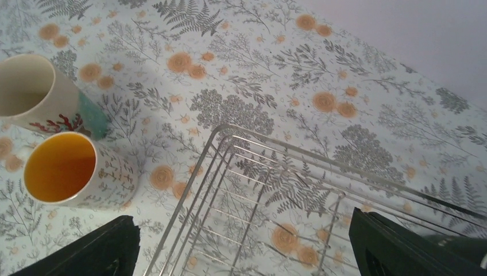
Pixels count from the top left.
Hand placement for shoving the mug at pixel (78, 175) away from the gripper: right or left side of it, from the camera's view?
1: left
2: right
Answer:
2
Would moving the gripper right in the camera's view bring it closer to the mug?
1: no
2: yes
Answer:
1
